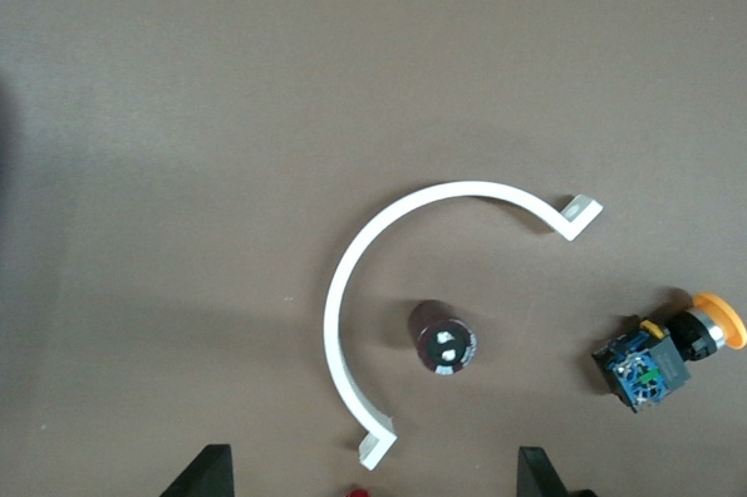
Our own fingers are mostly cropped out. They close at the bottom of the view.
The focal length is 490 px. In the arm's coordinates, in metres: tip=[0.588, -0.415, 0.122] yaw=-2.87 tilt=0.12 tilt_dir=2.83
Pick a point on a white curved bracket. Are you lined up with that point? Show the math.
White curved bracket: at (581, 210)
Where the gripper would land: (365, 361)
Offset right in the image ≈ 0.120 m
Offset up in the image ≈ 0.086 m
Image right, in the arm's axes = (cos(yaw), sin(yaw)) = (cos(-2.87), sin(-2.87)) = (-0.963, -0.268)
Image up, in the arm's axes = (-sin(yaw), cos(yaw)) = (0.268, -0.963)
Move = offset right × image right + offset up × image up = 0.120 × (-0.963, -0.268) + 0.086 × (0.268, -0.963) = (-0.093, -0.115) m
Goal = tip + move = (0.588, -0.415) + (-0.093, -0.115) = (0.495, -0.530) m
Length of the move = √((-0.093)² + (-0.115)²) = 0.148 m
Lined up (within 0.02 m)? 0.148 ≥ 0.02, so no
